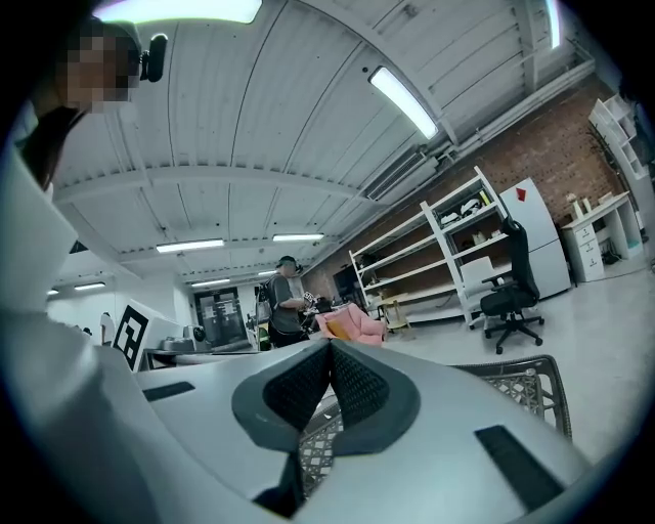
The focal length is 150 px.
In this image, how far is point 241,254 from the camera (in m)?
3.923

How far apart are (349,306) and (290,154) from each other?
89.56 inches

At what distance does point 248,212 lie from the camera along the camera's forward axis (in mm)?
2529

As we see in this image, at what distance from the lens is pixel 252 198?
225.5cm

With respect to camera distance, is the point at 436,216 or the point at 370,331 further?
the point at 436,216

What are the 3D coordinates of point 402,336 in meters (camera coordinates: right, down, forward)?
(1.285, 1.316, 2.439)

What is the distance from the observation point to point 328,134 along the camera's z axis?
1.608m

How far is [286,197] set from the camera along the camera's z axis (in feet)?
8.246

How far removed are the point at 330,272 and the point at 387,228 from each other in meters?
2.582

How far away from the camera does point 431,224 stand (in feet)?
6.924

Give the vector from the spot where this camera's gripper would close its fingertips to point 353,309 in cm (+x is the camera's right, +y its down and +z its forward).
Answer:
(34.5, 63.3, 205.0)

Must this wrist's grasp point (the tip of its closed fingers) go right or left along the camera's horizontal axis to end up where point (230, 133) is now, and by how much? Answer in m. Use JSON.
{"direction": "left", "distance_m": 1.064}

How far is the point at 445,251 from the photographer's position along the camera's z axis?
1974mm

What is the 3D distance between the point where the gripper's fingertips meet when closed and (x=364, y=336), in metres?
1.917

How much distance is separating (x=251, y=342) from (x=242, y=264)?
8.886ft

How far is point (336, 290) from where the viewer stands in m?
4.935

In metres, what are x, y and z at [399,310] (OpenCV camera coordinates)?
(1.199, 0.840, 2.471)

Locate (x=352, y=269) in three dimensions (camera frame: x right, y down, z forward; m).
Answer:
(0.612, 0.211, 4.161)

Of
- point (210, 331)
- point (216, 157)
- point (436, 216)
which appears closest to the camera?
point (216, 157)

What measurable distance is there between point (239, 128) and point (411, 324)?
4.045 metres

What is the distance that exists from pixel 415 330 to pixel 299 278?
14.785 ft

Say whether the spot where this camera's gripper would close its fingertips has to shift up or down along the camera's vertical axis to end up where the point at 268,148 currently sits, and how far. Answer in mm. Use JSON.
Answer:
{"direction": "up", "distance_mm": 1441}

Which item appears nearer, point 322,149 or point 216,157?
point 216,157

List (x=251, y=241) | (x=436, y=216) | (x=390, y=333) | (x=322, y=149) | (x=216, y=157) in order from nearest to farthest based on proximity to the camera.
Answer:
1. (x=216, y=157)
2. (x=322, y=149)
3. (x=436, y=216)
4. (x=390, y=333)
5. (x=251, y=241)

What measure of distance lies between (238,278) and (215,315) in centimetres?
159.4

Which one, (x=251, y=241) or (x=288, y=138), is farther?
(x=251, y=241)

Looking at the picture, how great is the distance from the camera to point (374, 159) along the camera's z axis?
7.160 feet
